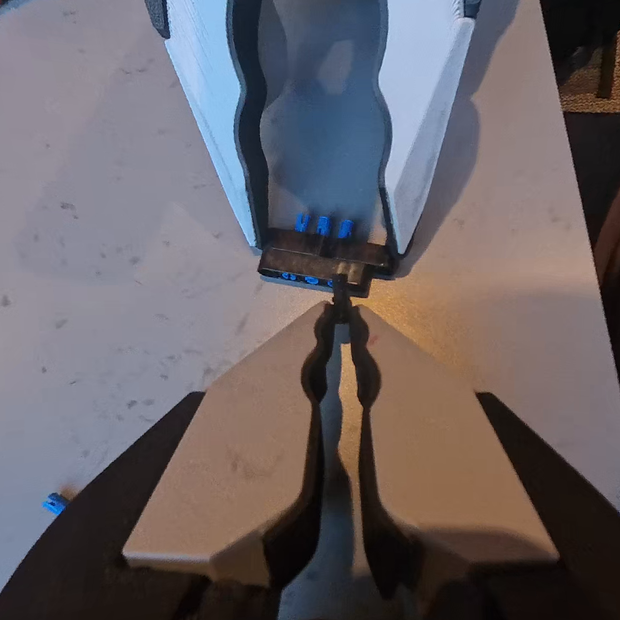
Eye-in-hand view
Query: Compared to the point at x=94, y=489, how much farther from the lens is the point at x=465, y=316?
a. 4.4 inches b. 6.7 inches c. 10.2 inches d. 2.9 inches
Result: d. 2.9 inches
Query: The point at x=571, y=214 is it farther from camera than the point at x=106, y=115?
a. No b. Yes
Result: a. No
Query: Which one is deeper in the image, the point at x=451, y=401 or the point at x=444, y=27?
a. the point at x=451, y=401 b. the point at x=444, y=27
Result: b. the point at x=444, y=27
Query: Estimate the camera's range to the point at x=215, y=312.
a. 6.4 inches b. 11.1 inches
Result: a. 6.4 inches
